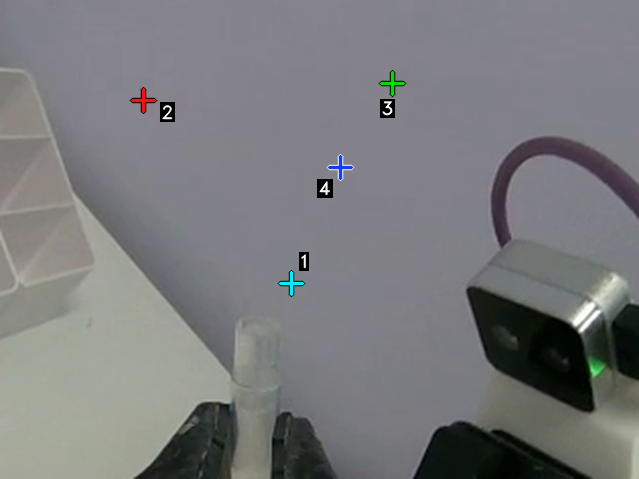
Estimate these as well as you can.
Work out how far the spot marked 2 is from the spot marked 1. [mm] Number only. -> 238
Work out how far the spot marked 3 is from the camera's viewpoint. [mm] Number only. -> 737
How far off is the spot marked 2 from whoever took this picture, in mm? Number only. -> 821
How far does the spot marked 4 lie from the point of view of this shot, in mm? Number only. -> 764
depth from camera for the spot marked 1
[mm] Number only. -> 795
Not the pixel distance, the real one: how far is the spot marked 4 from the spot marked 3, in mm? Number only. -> 88
